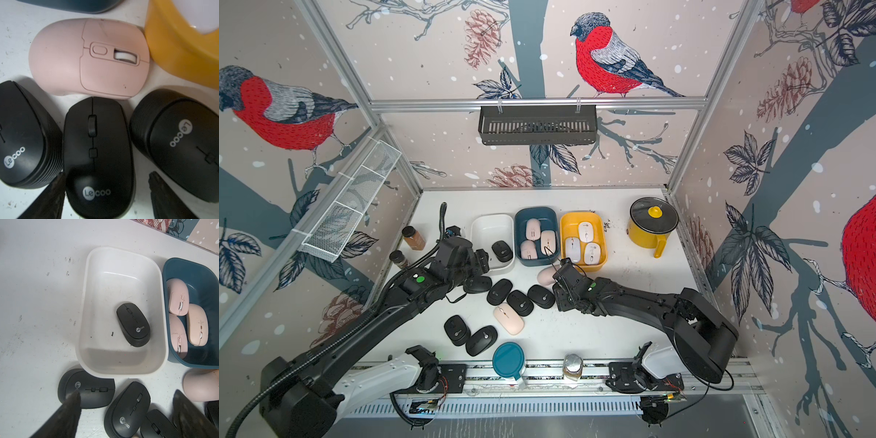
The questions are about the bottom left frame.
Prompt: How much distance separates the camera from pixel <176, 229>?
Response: Roughly 16.4 in

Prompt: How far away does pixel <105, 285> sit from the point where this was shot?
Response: Roughly 12.0 in

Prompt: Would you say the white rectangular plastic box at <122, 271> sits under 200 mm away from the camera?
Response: No

